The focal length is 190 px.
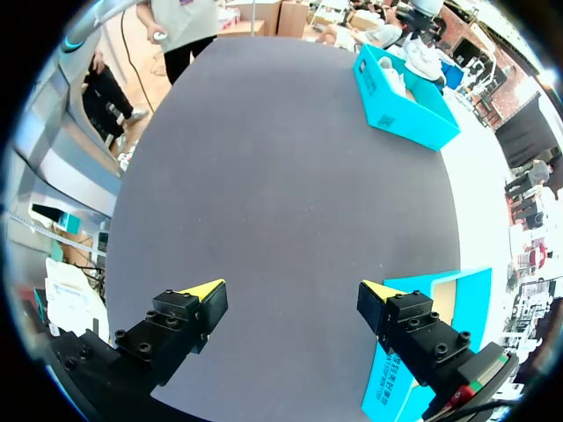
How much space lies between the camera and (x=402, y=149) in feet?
1.478

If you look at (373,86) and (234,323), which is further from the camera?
(373,86)

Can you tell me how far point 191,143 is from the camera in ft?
1.199

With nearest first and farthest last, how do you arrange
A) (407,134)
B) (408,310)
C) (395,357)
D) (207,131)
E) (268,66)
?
(408,310)
(395,357)
(207,131)
(407,134)
(268,66)

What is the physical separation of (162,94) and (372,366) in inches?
97.31

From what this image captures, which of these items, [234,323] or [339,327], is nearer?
[234,323]

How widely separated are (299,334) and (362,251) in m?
0.207

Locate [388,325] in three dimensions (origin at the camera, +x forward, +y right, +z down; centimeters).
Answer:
(6.9, 4.5, 5.2)

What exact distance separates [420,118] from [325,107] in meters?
0.275

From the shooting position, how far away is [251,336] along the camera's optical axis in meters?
0.283

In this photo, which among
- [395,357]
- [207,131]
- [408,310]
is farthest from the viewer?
[207,131]

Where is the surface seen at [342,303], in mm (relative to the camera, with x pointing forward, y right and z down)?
(321, 95, 169)

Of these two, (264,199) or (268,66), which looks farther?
(268,66)

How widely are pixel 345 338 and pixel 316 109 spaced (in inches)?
21.70

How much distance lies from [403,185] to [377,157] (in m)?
0.097

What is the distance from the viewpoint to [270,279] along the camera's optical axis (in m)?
0.317

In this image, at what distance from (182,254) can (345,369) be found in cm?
41.0

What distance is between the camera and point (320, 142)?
409 millimetres

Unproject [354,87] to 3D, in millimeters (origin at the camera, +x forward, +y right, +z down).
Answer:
(501, 208, -444)

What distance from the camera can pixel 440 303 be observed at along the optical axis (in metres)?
0.341

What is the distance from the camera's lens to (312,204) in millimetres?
365

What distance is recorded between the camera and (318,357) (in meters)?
0.286

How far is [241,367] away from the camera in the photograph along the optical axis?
0.261m
